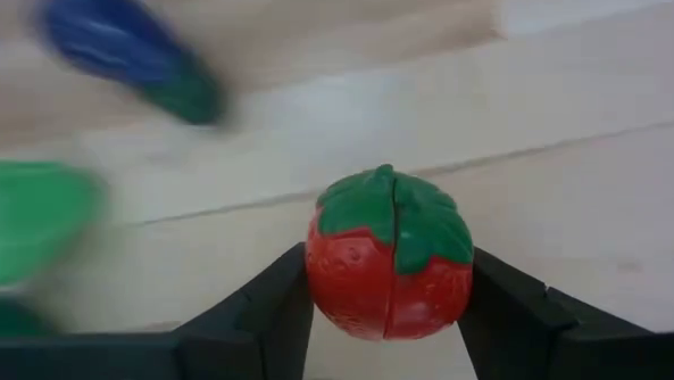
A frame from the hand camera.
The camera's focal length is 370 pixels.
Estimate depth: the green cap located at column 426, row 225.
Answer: Estimated at 8.0 centimetres.
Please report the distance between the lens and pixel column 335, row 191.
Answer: Estimated at 8.9 centimetres.
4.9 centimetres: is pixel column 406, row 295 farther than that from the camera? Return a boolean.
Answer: true
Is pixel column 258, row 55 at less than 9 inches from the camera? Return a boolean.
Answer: true
